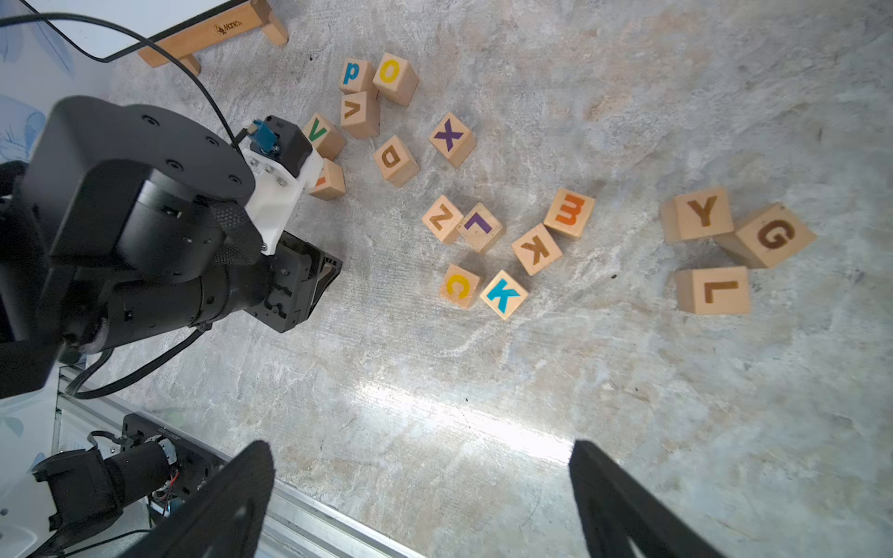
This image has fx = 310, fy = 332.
Measure the width of the light-wood letter block at pixel (503, 295) from the image. Answer in m. Answer in JSON.
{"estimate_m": 0.03}
What distance separates the brown-lettered block at pixel (770, 235) from the camera (m)? Answer in JSON.
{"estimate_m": 0.20}
I want to know how far the plain wooden cube at pixel (711, 291) is from the camera. Answer in m. Answer in JSON.
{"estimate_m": 0.22}
